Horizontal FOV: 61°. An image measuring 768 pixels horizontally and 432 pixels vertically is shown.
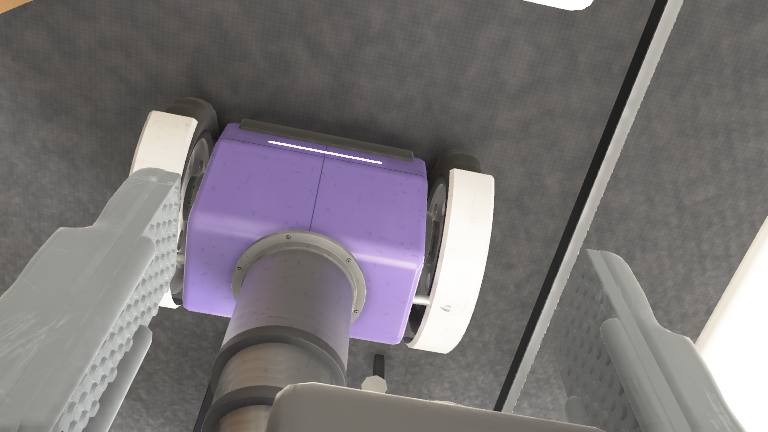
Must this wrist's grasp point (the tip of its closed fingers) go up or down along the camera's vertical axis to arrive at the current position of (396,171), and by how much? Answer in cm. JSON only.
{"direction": "up", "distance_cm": 8.2}

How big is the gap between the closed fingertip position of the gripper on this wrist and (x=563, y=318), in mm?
48

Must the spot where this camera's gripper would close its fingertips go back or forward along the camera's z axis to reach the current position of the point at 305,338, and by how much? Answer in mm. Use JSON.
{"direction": "forward", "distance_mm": 593}

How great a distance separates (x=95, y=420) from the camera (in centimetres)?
11.2

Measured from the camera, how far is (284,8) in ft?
3.698

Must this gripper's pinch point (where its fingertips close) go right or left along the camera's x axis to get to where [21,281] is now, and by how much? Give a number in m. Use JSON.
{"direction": "left", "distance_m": 0.057}

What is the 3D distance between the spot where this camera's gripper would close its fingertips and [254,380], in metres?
0.582

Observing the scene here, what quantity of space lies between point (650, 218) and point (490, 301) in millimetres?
373

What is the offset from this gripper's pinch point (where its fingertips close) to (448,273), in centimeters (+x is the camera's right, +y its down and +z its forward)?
(9.8, 7.5, 81.6)

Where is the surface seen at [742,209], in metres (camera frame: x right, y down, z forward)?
(0.721, -0.013, 1.310)

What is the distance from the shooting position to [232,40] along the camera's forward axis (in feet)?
3.790

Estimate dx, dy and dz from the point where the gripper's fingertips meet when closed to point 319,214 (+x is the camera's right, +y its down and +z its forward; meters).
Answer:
(-0.093, -0.013, 0.800)

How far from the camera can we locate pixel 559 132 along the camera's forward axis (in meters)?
1.233

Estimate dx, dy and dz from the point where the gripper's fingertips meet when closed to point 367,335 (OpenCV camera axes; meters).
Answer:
(-0.024, 0.174, 0.849)

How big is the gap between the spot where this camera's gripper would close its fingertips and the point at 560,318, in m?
0.048

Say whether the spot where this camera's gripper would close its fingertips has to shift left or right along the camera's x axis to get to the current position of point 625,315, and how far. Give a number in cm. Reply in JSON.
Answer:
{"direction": "right", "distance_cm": 5.1}

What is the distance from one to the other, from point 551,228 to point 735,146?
0.375 meters

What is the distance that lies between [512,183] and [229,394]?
0.772 meters

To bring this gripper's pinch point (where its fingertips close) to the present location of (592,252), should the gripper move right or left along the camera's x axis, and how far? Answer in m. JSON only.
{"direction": "right", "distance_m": 0.051}

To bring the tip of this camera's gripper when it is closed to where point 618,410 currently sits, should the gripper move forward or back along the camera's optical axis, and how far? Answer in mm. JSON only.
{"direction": "back", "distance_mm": 34}
